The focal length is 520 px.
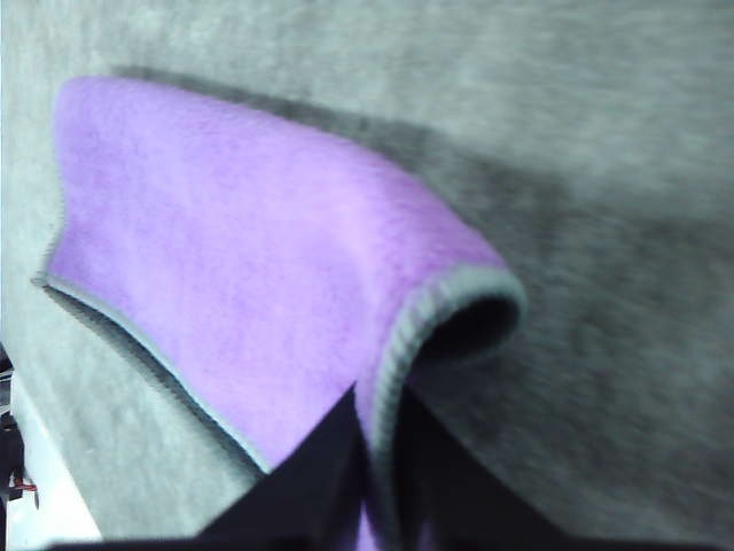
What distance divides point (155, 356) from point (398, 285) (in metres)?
0.159

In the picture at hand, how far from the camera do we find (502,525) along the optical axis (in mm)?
69

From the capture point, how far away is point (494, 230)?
10.8 centimetres

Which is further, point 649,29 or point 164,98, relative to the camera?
point 164,98

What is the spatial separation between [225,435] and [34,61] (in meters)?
0.314

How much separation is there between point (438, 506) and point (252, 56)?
0.483 feet

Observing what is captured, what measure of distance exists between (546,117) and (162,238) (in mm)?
152

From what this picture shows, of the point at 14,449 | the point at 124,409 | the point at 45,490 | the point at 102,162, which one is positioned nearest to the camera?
the point at 102,162

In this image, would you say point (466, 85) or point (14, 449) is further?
point (14, 449)

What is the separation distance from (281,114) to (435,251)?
3.31 inches

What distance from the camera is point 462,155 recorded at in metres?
0.113

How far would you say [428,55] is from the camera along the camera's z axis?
11.8 cm

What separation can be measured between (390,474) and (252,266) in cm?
8.6

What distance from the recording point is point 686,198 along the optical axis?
0.083m

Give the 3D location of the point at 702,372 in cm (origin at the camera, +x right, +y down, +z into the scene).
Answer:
(5.2, 1.6, 8.3)

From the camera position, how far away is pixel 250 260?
0.160m

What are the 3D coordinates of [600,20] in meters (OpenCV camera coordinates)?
(0.039, -0.044, 0.091)

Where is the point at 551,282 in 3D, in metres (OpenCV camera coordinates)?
(0.034, 0.002, 0.100)

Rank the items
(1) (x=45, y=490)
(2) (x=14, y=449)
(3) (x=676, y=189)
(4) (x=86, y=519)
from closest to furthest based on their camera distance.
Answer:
1. (3) (x=676, y=189)
2. (4) (x=86, y=519)
3. (1) (x=45, y=490)
4. (2) (x=14, y=449)

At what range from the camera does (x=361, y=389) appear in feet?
0.339

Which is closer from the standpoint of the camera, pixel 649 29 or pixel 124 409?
pixel 649 29

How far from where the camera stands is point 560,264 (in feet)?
0.323

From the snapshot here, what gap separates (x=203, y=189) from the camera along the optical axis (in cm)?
17.0
